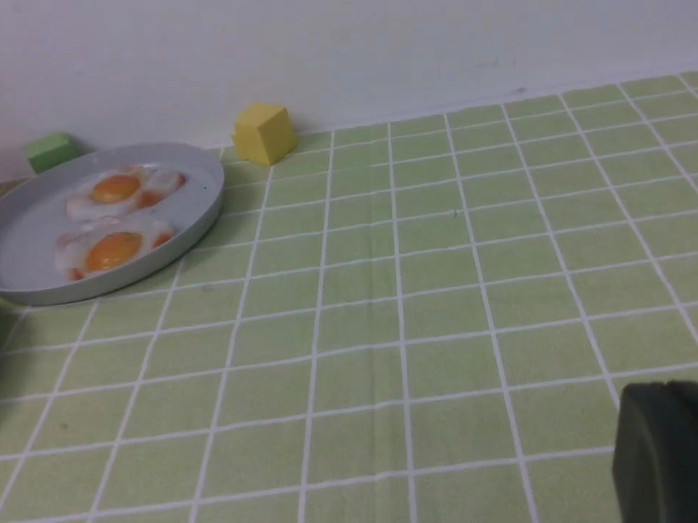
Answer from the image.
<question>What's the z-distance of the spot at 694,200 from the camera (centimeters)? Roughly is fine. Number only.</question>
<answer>39</answer>
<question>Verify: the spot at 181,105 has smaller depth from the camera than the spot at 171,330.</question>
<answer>Nope</answer>
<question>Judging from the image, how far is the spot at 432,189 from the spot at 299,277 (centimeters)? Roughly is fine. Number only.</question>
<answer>12</answer>
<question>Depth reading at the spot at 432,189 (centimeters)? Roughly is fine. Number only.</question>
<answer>46</answer>
